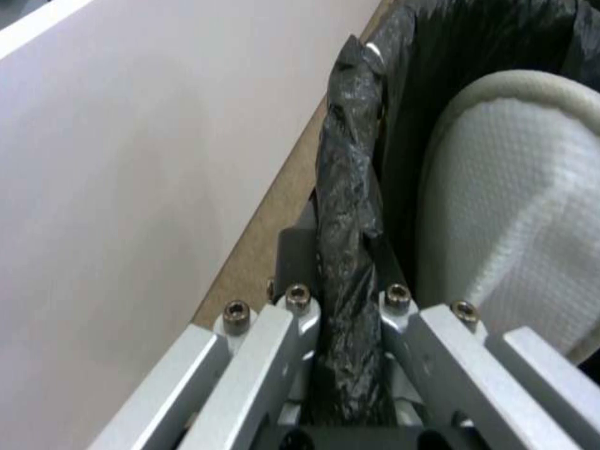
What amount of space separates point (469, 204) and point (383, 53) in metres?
0.070

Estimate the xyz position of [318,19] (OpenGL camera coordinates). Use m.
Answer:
(0.043, 0.353, -0.703)

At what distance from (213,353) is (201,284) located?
499 millimetres

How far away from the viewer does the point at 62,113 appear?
0.856ft

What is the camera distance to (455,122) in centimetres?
15.4

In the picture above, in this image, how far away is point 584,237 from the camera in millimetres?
115

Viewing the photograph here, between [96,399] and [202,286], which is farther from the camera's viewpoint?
[202,286]

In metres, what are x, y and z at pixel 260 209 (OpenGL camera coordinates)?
(-0.086, 0.026, -0.673)

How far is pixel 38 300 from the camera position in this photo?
11.62 inches

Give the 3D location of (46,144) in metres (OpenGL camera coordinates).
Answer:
(-0.214, 0.051, -0.257)

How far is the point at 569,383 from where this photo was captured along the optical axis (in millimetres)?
67

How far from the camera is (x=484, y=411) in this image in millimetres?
63

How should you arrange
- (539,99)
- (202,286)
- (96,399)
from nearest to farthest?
(539,99) < (96,399) < (202,286)

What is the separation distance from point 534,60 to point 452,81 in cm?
3.9

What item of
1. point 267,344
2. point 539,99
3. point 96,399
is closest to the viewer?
point 267,344

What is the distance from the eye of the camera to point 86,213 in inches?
12.31

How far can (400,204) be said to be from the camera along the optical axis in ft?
0.622

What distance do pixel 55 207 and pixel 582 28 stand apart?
0.387 metres

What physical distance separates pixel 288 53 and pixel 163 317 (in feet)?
1.416

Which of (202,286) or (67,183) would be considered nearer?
(67,183)

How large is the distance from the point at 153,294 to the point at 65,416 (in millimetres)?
142

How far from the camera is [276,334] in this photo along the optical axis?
8.1 centimetres
